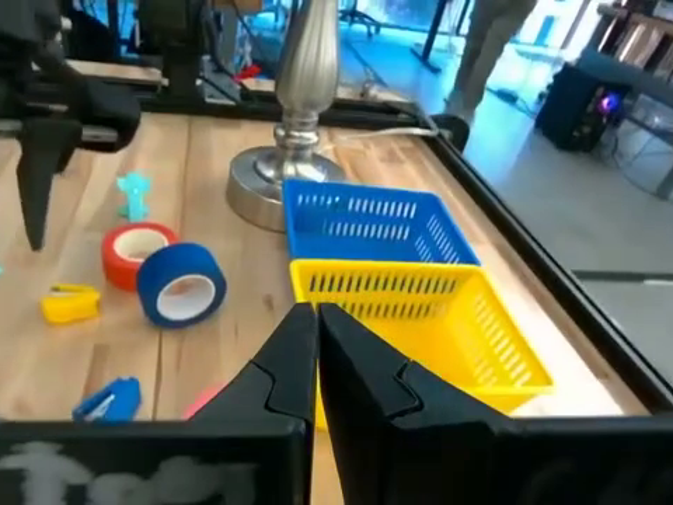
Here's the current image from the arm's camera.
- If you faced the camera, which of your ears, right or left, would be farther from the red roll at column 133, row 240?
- left
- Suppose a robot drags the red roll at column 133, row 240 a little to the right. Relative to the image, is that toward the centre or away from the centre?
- toward the centre
